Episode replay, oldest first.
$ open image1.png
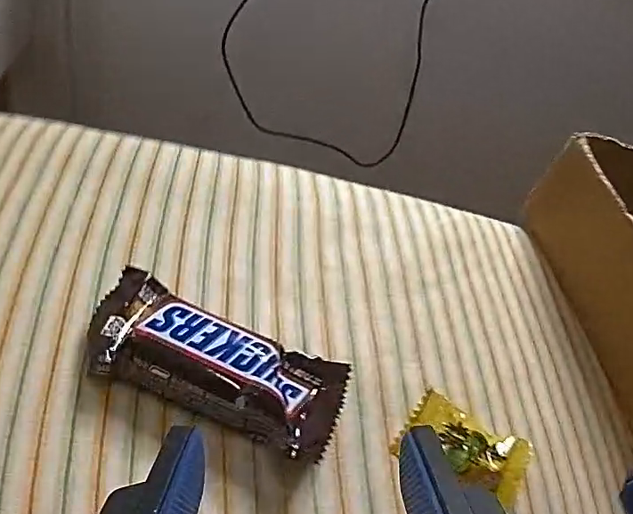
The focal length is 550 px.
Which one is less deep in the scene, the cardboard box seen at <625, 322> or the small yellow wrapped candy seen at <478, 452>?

The small yellow wrapped candy

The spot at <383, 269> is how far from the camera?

23.3 cm

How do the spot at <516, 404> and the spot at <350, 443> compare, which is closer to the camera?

The spot at <350, 443>

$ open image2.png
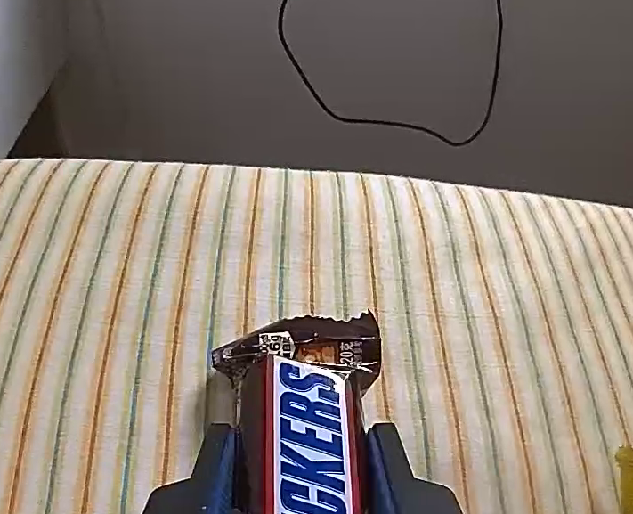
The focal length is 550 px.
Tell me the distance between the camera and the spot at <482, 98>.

51.8 cm

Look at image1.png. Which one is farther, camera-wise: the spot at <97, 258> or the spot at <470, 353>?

The spot at <470, 353>

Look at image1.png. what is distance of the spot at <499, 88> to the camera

57.2 cm

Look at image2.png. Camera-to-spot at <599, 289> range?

17.8 cm

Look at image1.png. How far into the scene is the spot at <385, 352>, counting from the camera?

20.3 cm

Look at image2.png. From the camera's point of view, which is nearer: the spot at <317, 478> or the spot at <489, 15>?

The spot at <317, 478>

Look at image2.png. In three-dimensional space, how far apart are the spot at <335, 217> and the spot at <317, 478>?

9.7 cm

